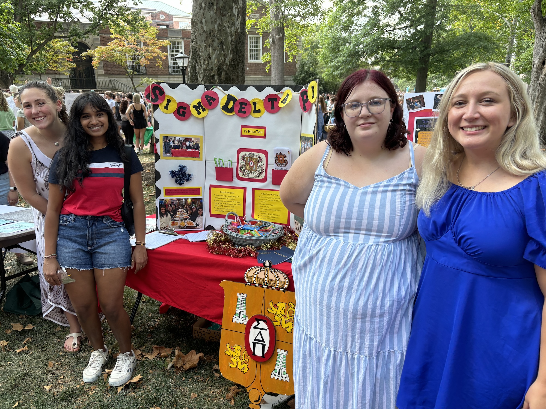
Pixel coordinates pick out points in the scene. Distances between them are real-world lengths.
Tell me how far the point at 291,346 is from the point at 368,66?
1767 centimetres

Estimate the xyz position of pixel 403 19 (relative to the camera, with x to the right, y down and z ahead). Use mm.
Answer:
(5775, -8205, 15594)

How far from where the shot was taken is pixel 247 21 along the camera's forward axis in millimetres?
16125

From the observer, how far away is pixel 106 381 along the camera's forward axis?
247cm

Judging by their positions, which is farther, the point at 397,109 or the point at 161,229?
the point at 161,229

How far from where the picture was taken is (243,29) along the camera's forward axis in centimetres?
331

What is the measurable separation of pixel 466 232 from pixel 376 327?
522mm

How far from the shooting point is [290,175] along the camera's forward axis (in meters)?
1.73

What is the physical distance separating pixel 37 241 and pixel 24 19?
857 inches

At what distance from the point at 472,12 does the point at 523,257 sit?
2005cm

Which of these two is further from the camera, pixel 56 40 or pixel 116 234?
pixel 56 40

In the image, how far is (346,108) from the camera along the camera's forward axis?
4.82 feet

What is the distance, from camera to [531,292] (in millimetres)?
1152

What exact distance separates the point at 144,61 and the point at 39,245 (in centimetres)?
2777

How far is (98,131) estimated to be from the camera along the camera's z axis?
218 cm

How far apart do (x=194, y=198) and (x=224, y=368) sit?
1.27 metres

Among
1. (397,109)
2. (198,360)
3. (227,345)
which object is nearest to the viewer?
(397,109)

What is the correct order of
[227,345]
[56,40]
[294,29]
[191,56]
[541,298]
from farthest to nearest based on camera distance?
[56,40] > [294,29] > [191,56] > [227,345] > [541,298]

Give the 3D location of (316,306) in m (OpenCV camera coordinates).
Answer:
(0.19, 0.44, 1.52)

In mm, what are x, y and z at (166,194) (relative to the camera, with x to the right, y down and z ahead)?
(-832, -80, 2754)

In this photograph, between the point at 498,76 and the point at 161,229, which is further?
the point at 161,229

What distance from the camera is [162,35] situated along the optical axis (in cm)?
2980

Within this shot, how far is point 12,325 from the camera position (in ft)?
10.3
